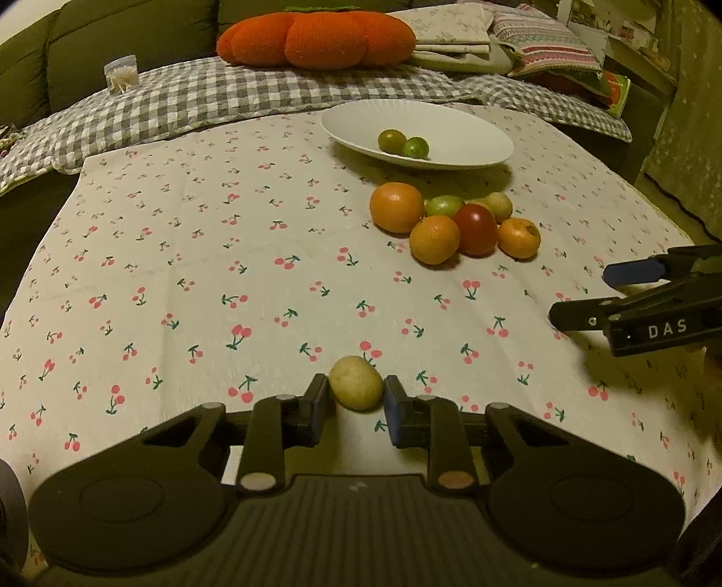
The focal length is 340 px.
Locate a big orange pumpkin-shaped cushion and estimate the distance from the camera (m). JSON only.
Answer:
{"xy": [316, 39], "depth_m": 0.381}

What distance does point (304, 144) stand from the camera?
0.355 meters

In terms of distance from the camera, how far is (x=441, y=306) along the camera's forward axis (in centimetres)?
20.4

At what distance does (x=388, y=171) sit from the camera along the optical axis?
0.318 metres

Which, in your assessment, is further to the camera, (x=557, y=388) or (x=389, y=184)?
(x=389, y=184)

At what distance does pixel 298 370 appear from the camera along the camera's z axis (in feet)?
0.572

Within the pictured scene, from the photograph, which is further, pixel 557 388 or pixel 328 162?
pixel 328 162

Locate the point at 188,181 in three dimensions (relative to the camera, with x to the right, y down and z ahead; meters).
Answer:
(-0.176, -0.127, 0.305)

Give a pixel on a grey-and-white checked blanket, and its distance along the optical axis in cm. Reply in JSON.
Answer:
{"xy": [226, 100], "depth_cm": 39.7}

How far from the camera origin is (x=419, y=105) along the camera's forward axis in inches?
15.27

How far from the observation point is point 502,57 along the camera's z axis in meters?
0.570

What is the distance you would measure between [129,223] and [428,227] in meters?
0.266

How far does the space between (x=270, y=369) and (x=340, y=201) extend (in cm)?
16.3

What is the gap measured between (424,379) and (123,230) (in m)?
0.283

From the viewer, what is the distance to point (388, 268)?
22.5cm

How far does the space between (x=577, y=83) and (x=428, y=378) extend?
94.5cm

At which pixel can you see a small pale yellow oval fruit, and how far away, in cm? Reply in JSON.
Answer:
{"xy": [356, 382], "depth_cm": 14.4}

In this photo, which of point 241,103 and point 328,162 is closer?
point 328,162

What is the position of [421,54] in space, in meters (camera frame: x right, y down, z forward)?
(0.143, -0.550, 0.588)

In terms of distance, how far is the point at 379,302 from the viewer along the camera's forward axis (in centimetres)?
20.7
